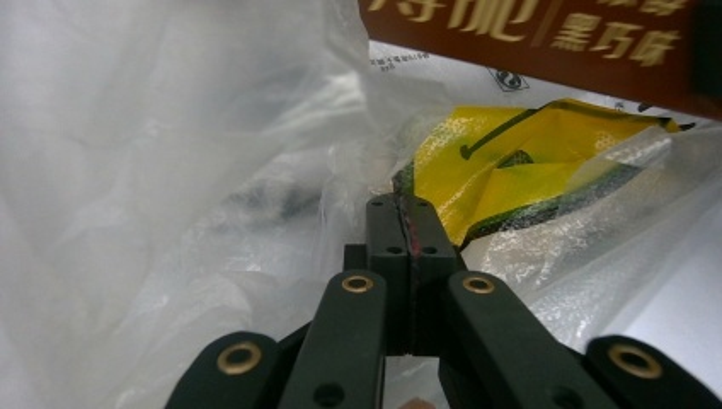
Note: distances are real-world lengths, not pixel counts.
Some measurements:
point 675,67 distance from point 436,305	8.1 centimeters
measured depth of point 675,67	8.7 centimeters
foreground pick, point 498,379 vs point 436,305	point 498,379
measured depth of point 487,329	5.8 centimeters
point 487,329 → point 498,379 length	0.8 centimeters
